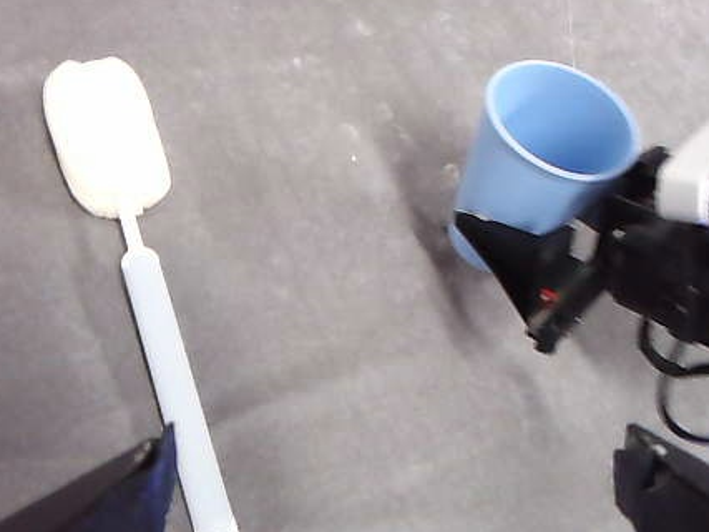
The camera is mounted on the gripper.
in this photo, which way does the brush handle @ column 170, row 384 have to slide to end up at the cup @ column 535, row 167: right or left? right
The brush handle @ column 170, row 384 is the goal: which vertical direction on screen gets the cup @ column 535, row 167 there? down
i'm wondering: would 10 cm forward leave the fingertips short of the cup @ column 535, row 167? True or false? True
